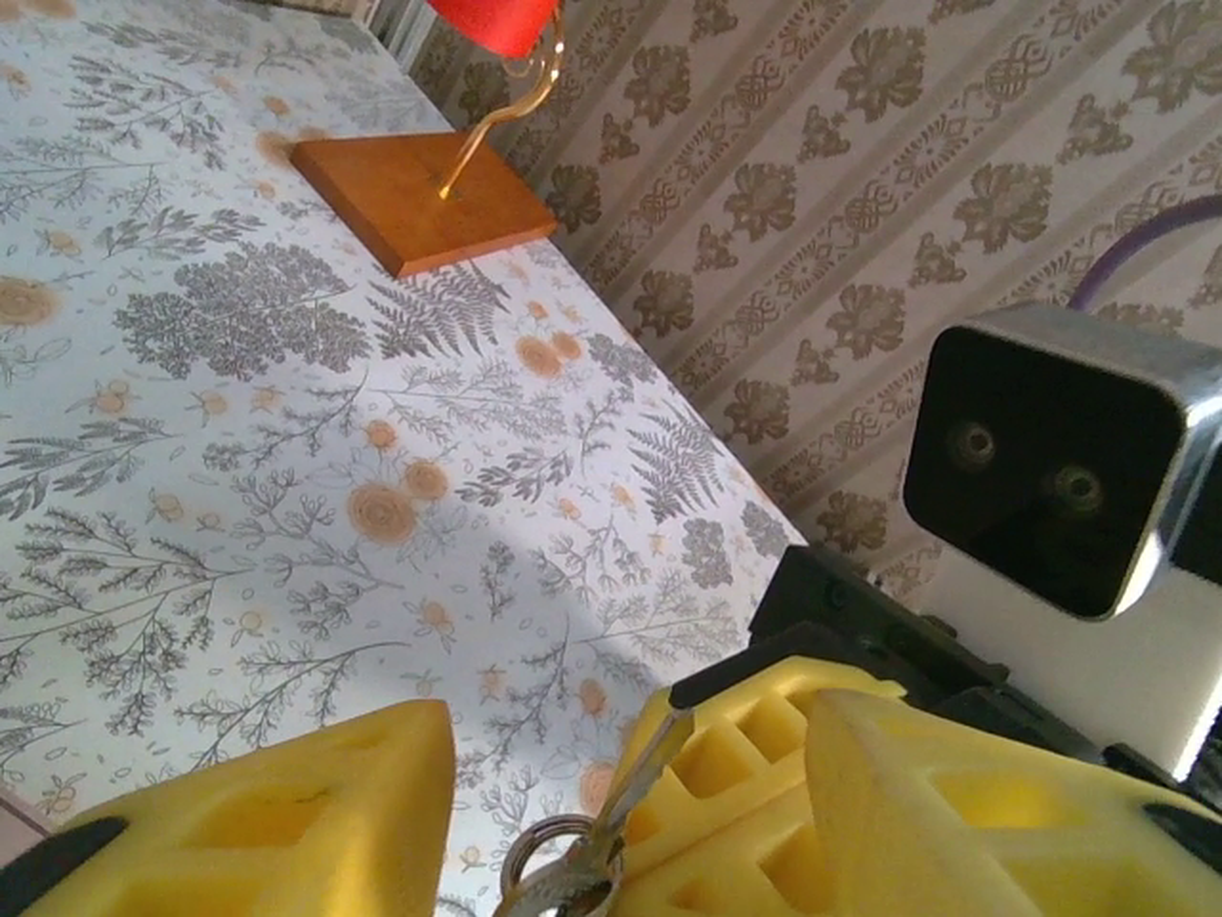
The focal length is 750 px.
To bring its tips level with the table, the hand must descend 10.8 inches.
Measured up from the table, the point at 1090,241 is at 12.5 inches.
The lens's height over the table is 13.6 inches.
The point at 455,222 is 0.7 inches above the table.
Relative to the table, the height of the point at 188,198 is 0.0 inches.
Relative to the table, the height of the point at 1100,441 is 12.8 inches.
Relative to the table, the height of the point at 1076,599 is 12.1 inches.
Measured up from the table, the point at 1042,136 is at 13.3 inches.
